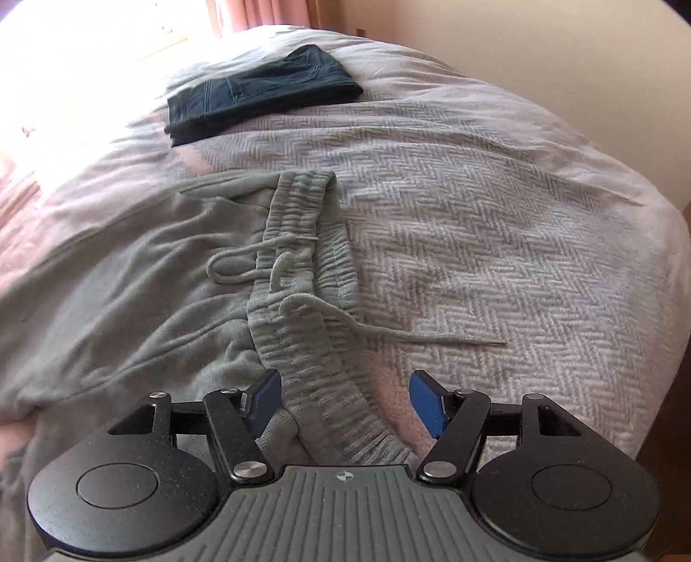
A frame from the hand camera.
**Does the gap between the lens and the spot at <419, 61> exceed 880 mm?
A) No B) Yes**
A

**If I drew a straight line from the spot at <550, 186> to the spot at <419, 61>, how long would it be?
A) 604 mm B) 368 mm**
B

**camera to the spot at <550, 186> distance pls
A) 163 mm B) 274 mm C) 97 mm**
B

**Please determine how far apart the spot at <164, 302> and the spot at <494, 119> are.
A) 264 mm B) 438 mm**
B

